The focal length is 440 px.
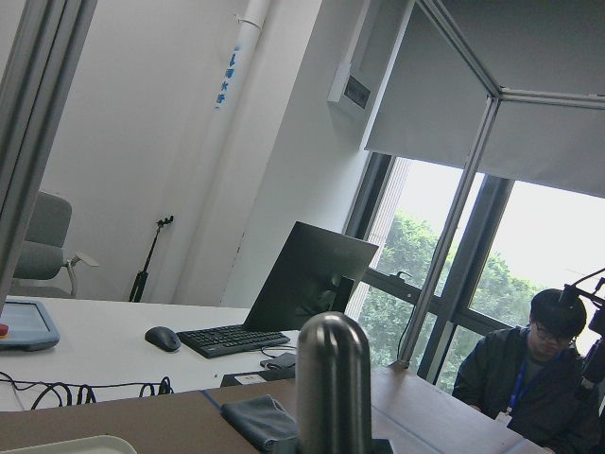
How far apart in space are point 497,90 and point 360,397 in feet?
4.640

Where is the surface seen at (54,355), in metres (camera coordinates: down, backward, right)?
(0.278, -0.970, -0.550)

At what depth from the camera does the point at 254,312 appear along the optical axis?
1.125 m

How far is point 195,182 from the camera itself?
2.665 meters

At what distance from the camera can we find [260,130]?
8.287ft

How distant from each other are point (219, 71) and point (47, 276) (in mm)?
1529

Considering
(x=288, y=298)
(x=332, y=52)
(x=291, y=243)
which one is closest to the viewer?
(x=291, y=243)

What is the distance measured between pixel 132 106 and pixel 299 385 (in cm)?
268.9

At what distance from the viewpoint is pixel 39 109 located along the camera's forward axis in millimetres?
497

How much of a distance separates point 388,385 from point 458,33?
3.061ft

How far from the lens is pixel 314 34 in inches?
96.21

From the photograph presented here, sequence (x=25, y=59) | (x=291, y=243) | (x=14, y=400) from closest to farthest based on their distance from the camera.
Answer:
1. (x=25, y=59)
2. (x=14, y=400)
3. (x=291, y=243)

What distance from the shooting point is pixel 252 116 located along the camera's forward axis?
8.466 ft

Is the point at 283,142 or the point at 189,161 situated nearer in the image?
the point at 283,142

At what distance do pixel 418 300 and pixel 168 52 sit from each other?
208.1 centimetres

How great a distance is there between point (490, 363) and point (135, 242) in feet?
6.953

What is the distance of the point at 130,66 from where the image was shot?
8.055ft

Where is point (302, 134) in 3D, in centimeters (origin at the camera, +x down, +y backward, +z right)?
(-56.1, -259.8, -0.1)

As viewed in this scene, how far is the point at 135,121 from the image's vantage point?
8.401ft

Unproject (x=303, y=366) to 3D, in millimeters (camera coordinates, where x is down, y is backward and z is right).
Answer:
(41, -131, 0)

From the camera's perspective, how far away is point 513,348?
186.3cm

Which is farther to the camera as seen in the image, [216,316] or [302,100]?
[302,100]

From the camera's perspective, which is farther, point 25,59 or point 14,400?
point 14,400
